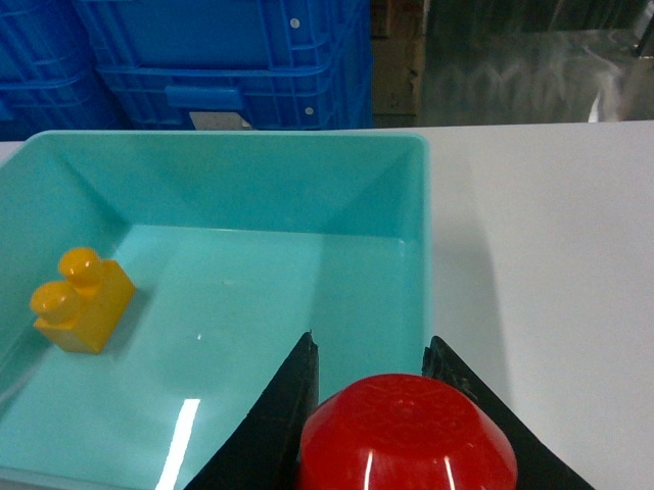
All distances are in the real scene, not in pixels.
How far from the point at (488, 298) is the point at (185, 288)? Approximately 24.4 cm
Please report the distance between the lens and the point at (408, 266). Approximately 33.2 cm
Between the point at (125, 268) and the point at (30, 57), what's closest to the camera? The point at (125, 268)
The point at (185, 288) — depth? Approximately 34.0 cm
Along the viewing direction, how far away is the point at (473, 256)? Approximately 34.3 cm
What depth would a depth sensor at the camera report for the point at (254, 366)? Approximately 28.7 cm
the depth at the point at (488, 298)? Approximately 31.5 cm
